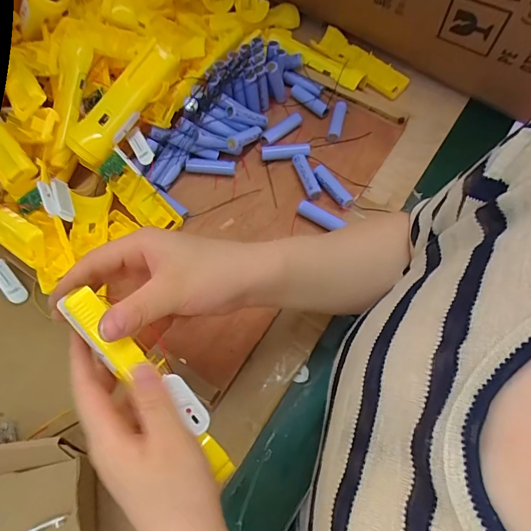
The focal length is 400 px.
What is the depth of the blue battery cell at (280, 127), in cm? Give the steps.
Endpoints: (264, 140), (301, 116)
Real size ≈ 6.2 cm
Size in the image = √((301 - 264)² + (140 - 116)²) = 44 px
Distance = focal length × real size / size in the image = 400 × 6.2 / 44 = 56.4 cm
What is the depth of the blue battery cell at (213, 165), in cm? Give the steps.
Endpoints: (185, 164), (235, 169)
Real size ≈ 6.6 cm
Size in the image = √((235 - 185)² + (169 - 164)²) = 50 px
Distance = focal length × real size / size in the image = 400 × 6.6 / 50 = 52.8 cm
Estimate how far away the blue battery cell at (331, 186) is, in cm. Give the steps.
Endpoints: (314, 167), (349, 205)
Real size ≈ 6.7 cm
Size in the image = √((349 - 314)² + (205 - 167)²) = 52 px
Distance = focal length × real size / size in the image = 400 × 6.7 / 52 = 51.5 cm
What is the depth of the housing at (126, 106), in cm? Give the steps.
Endpoints: (167, 51), (77, 158)
Real size ≈ 16.8 cm
Size in the image = √((167 - 77)² + (158 - 51)²) = 140 px
Distance = focal length × real size / size in the image = 400 × 16.8 / 140 = 48.0 cm
